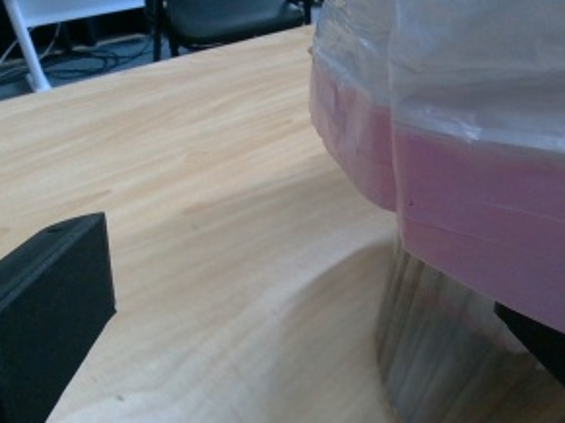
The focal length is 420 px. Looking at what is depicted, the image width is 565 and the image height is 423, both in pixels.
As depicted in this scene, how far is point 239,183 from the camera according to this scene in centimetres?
32.5

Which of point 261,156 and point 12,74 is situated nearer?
point 261,156

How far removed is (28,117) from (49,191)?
12.2 cm

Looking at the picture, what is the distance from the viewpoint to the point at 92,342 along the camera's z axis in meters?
0.09

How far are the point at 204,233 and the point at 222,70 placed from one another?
256 millimetres

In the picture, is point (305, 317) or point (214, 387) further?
point (305, 317)

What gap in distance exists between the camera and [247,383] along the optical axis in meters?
0.21

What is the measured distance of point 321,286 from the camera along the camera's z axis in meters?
0.26

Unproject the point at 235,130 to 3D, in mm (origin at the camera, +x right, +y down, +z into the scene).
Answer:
(-42, -73, 381)

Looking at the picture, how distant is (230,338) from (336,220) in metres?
0.12

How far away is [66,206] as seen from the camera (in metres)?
0.30

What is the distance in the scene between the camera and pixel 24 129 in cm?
37.0

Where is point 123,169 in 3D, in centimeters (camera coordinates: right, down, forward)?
(-12.7, -3.3, 33.2)

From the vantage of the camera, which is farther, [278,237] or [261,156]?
[261,156]

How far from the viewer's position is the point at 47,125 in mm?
377

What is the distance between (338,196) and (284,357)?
13.8cm

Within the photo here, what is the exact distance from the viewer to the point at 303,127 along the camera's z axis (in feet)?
1.28

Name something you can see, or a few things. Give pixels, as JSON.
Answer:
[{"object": "plastic bag", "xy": [534, 181]}]
